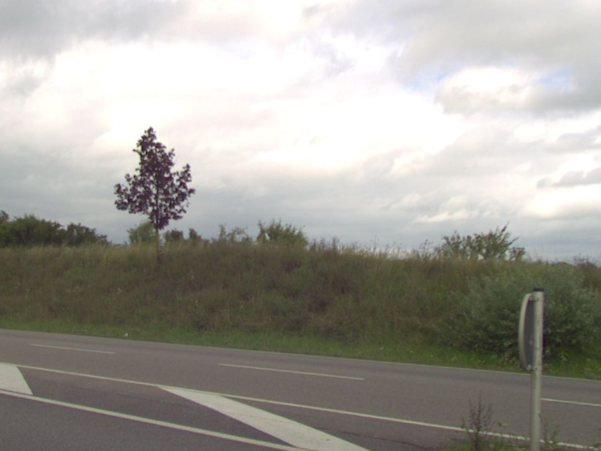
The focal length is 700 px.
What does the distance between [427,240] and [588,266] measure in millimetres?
6199

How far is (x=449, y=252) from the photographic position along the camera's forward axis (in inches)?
962

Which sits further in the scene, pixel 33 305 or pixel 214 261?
pixel 33 305

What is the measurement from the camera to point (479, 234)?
1127 inches

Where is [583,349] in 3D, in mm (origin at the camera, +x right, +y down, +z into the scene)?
(6494, 2819, 17225)

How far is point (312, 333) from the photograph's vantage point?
21.1 meters

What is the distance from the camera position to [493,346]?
1789 centimetres

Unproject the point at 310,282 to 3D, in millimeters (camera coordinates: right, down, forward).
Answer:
(295, 1847, 23733)

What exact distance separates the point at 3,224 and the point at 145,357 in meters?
37.9

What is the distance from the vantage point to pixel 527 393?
430 inches

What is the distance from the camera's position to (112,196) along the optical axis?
2765 cm

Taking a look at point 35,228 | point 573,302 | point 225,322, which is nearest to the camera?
point 573,302

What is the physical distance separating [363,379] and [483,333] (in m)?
7.08

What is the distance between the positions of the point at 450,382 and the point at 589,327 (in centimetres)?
653

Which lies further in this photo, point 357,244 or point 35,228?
point 35,228

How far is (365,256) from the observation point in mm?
24488

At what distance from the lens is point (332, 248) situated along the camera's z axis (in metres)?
25.8

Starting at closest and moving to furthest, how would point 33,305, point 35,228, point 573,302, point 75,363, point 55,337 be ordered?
point 75,363 < point 573,302 < point 55,337 < point 33,305 < point 35,228

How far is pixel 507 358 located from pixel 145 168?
16.4 metres

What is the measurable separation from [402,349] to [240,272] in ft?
28.7

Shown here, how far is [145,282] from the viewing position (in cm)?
2775

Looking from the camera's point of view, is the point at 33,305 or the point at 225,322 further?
the point at 33,305

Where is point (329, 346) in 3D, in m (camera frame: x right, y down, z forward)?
(0.78, 3.34, 20.00)
